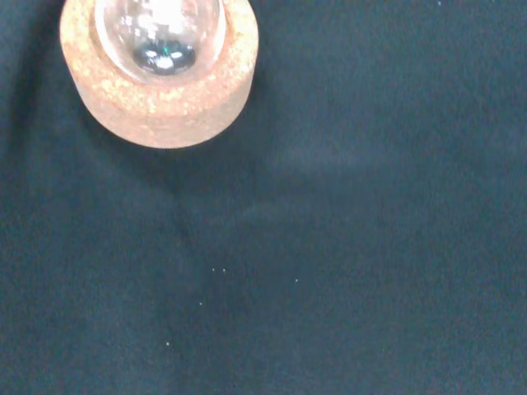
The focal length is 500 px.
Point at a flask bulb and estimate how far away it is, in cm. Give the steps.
Pixel: (160, 34)
Opposite edges: (100, 43), (222, 43)
Size in the image = 222 - 100 = 122 px
Real size ~ 4.6 cm
Distance = focal length * real size / size in the image = 500 * 4.6 / 122 = 18.9 cm
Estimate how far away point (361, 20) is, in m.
0.252
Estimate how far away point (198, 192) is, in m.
0.212
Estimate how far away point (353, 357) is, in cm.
19.7
